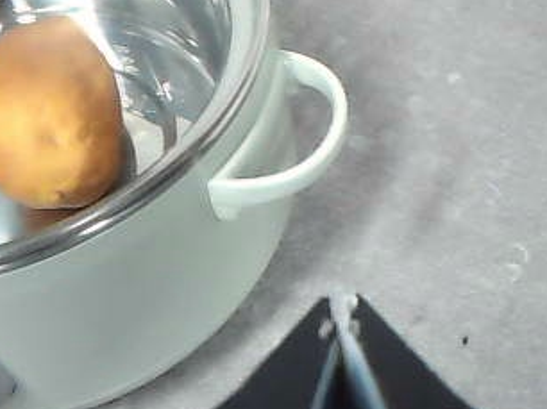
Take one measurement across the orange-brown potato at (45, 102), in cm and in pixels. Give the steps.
Actual size ≈ 8.4 cm
Endpoints: (45, 20), (45, 208)
Size in pixels = 208 - 20 = 188 px
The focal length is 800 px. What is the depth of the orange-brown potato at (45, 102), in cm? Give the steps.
Depth = focal length · actual size / size in pixels = 800 · 8.4 / 188 = 35.7 cm
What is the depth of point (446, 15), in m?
0.517
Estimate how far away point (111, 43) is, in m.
0.412
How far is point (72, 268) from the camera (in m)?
0.268
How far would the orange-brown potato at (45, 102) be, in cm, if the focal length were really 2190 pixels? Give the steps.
Depth = focal length · actual size / size in pixels = 2190 · 8.4 / 188 = 97.9 cm
